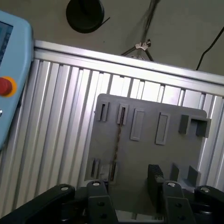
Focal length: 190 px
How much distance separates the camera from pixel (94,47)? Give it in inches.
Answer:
About 45.2 inches from the camera.
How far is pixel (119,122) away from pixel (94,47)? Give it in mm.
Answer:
That's roughly 932 millimeters.
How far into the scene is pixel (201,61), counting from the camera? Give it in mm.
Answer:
I'd estimate 1089 millimeters.
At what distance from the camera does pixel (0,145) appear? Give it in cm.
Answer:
About 33.4 centimeters.
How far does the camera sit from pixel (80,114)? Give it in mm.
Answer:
The camera is 355 millimeters from pixel (80,114).
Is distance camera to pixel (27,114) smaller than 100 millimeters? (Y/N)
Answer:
N
